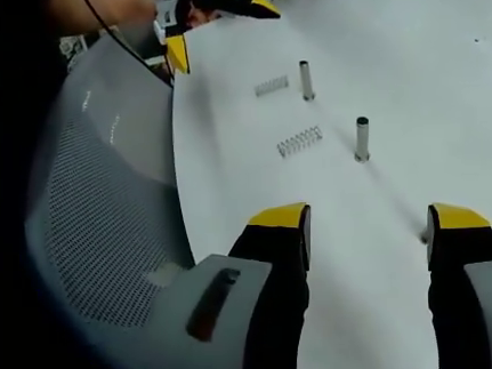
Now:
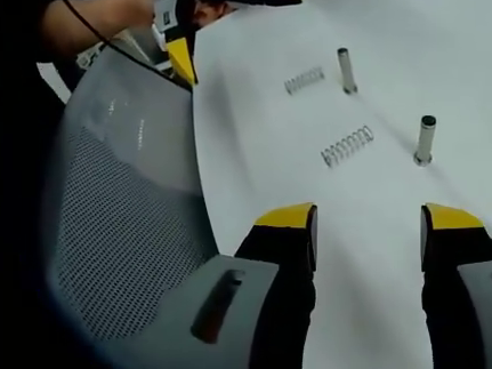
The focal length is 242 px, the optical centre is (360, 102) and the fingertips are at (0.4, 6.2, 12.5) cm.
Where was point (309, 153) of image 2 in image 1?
[268, 146]
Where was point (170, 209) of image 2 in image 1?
[146, 199]
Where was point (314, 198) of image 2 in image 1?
[269, 183]
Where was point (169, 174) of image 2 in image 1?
[148, 165]
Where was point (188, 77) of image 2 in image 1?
[183, 71]
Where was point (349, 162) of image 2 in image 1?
[300, 155]
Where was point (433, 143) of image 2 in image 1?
[368, 142]
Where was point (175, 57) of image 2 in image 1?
[173, 51]
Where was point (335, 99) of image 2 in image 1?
[294, 104]
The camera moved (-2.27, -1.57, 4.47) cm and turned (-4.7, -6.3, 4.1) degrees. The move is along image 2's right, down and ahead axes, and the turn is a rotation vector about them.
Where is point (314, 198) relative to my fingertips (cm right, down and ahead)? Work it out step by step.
Same point in image 1: (269, 183)
Lens distortion: noticeable, but triangulation still works here
Without the rotation = (269, 183) rotated by (4.7, 6.3, -4.1) degrees = (305, 164)
Parallax in y = 164 − 198 = -34 px
Pixels from centre = 164 − 102 = 62 px
Depth = (focal length × move down − pixels from centre × move ahead) / parallax = (242 × (-1.57) − 62 × 4.47) / (-34) = (-379.94 − 277.14) / (-34) = -657.08 / (-34) = 19.3 cm
Right of the camera ≈ -4.0 cm
Down from the camera ≈ 8.2 cm
Offset = (right, down, depth) − fingertips = (-4.0, 8.2, 19.3) − (0.4, 6.2, 12.5) = (-4.4, 2.0, 6.8) cm
If I closed now, would that point be between the fingertips? no
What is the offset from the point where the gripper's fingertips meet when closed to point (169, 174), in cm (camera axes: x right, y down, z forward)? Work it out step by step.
Same point in image 1: (148, 165)
Lens distortion: too large to triangulate
Estimated depth ≈ 21.1 cm
Right of the camera ≈ -22.7 cm
Down from the camera ≈ 8.5 cm
Offset = (right, down, depth) − fingertips = (-22.7, 8.5, 21.1) − (0.4, 6.2, 12.5) = (-23.1, 2.3, 8.6) cm
If I closed now, would that point be between the fingertips? no
